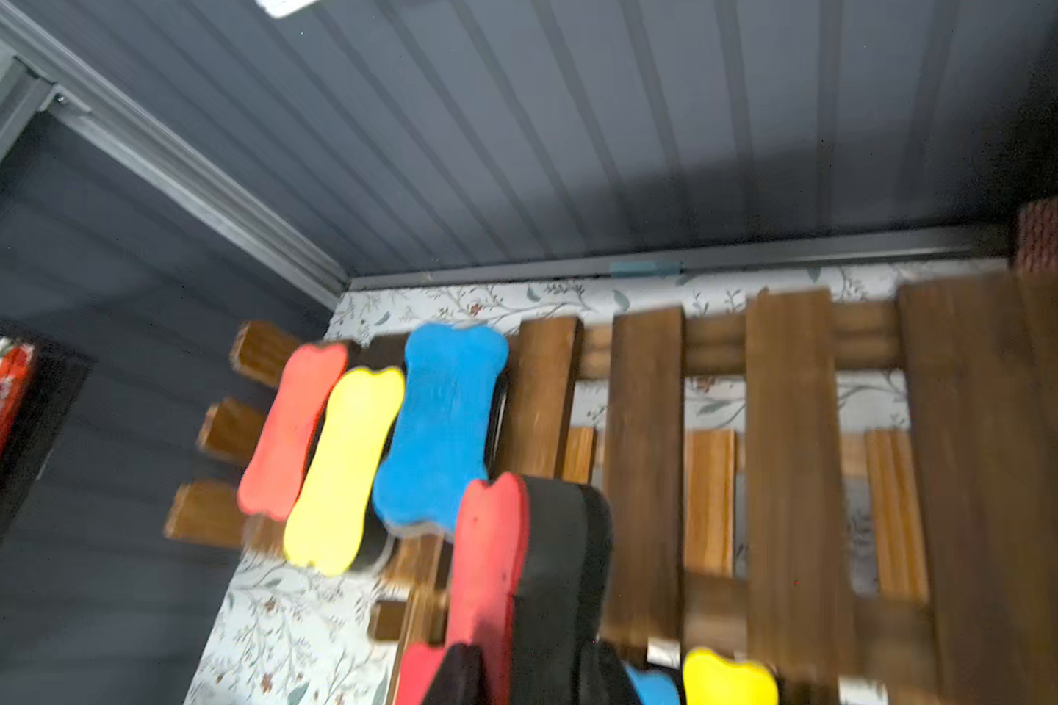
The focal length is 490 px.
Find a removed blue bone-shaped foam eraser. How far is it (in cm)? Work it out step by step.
Pixel: (457, 360)
Endpoints: (421, 526), (462, 328)
Size in pixels = sqrt((462 - 421)^2 + (526 - 328)^2) = 202 px
Actual size ≈ 6.9 cm
Distance from the camera = focal length * actual size / size in pixels = 490 * 6.9 / 202 = 16.7 cm
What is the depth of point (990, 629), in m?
0.108
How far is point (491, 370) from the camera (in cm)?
17.9
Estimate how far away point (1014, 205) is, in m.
0.373
